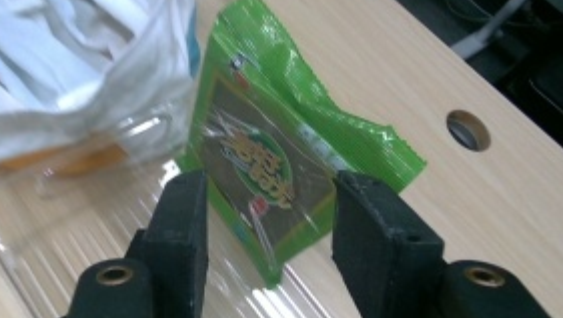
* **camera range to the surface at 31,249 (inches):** 10.0
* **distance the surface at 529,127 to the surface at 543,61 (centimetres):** 59.2
